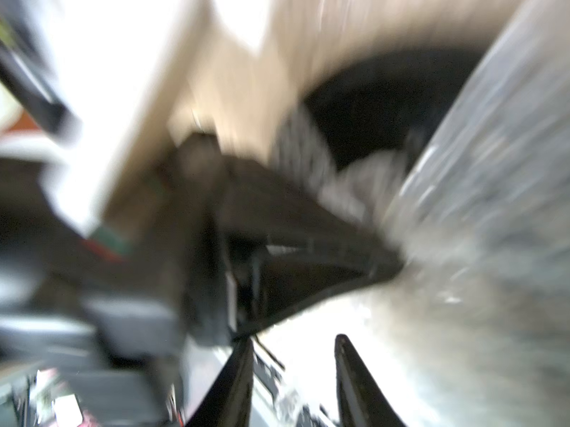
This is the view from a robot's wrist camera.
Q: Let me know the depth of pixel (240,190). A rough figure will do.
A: The camera depth at pixel (240,190) is 83 mm.
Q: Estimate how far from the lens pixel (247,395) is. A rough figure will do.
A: Pixel (247,395) appears at a camera distance of 85 mm.
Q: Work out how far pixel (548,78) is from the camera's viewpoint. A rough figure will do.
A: Pixel (548,78) lies at roughly 65 mm from the camera.
